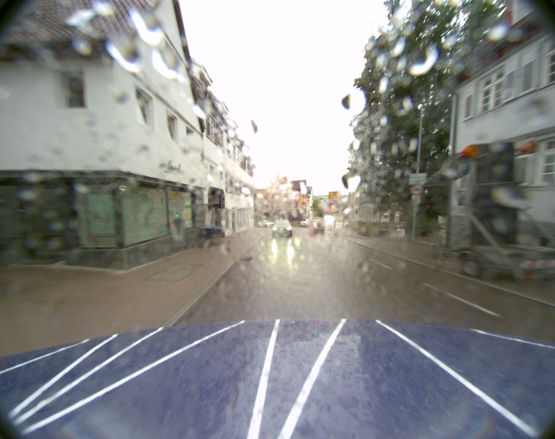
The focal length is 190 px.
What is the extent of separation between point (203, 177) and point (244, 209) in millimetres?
12909

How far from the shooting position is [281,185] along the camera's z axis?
57245 mm

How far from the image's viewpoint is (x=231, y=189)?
1716cm

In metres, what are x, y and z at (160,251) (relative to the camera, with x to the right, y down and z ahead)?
(-4.25, 1.07, 7.02)

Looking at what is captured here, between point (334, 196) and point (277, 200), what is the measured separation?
25.1 metres

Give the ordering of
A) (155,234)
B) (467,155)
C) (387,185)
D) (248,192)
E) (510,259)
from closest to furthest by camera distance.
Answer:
1. (510,259)
2. (467,155)
3. (155,234)
4. (387,185)
5. (248,192)

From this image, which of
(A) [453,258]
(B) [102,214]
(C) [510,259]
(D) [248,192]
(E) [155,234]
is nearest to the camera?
(C) [510,259]

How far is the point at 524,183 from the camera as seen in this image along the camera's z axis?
624cm

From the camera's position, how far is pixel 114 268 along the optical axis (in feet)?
17.3

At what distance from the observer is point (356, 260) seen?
24.7 ft

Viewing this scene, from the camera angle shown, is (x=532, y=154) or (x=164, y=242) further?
(x=164, y=242)

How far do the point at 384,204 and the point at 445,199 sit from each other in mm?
3692

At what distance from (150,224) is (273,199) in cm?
5091

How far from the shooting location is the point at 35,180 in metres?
4.72

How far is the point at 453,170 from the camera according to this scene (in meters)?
6.09

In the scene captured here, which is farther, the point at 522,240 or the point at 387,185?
the point at 387,185

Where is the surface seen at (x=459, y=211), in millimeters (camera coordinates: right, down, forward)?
(7932, -428, 8565)

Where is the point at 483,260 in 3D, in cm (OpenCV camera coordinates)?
(518, 99, 493)

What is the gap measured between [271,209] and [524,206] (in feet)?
172

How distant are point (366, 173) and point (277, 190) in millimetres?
42755

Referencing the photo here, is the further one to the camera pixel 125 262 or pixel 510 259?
pixel 125 262

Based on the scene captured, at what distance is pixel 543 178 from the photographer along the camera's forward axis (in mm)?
5928

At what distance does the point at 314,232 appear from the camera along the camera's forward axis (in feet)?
74.0
